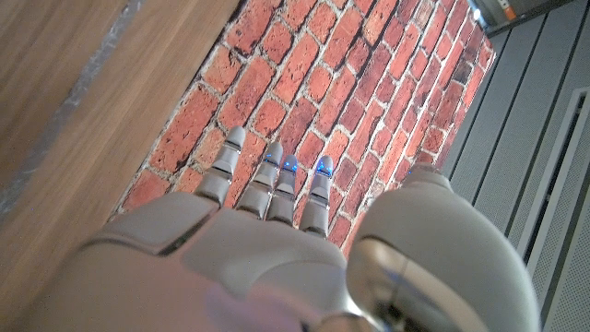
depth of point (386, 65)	0.625 meters
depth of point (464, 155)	1.370 meters
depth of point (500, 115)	1.298 meters
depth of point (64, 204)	0.240 meters
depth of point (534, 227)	0.983 meters
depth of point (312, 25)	0.527 meters
